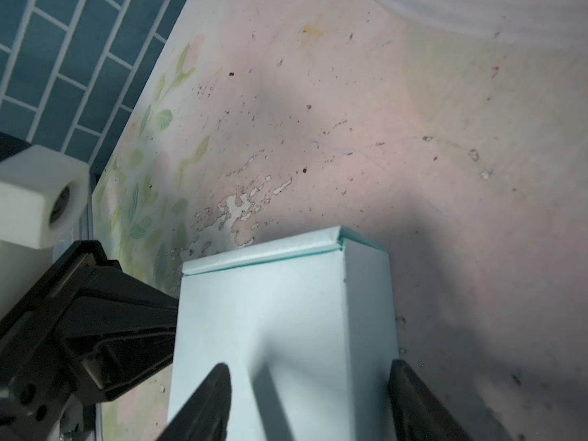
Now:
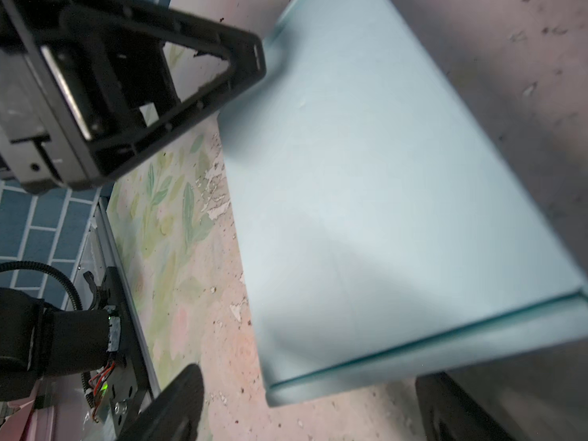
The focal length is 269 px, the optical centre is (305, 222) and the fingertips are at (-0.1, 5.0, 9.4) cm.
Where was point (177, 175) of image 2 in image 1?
[157, 225]
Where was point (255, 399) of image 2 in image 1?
out of view
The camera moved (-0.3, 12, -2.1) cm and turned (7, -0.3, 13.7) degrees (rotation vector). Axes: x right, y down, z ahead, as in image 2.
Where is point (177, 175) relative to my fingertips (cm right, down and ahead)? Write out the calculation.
Match in image 1: (157, 225)
Lens distortion: small
Corrected for the turn = (157, 225) rotated by (-7, 0.3, -13.7) degrees = (165, 293)
Disparity in y = 293 − 175 = 118 px
Pixels from centre = 293 − 222 = 71 px
Depth = (focal length × move down − pixels from centre × move ahead) / disparity = (269 × 12 − 71 × (-2.1)) / 118 = (3228 − (-149.1)) / 118 = 3377.1 / 118 = 28.6 cm
Right of the camera ≈ -13.6 cm
Down from the camera ≈ -4.7 cm
Offset = (right, down, depth) − fingertips = (-13.6, -4.7, 28.6) − (-0.1, 5.0, 9.4) = (-13.5, -9.7, 19.2) cm
Between the fingers? no
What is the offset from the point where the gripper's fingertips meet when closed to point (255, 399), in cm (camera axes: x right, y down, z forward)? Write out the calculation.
Match in image 1: out of view, so can't triangulate
Depth ≈ 16.5 cm
Right of the camera ≈ -3.1 cm
Down from the camera ≈ 10.2 cm
Offset = (right, down, depth) − fingertips = (-3.1, 10.2, 16.5) − (-0.1, 5.0, 9.4) = (-3.0, 5.2, 7.1) cm
Between the fingers? no
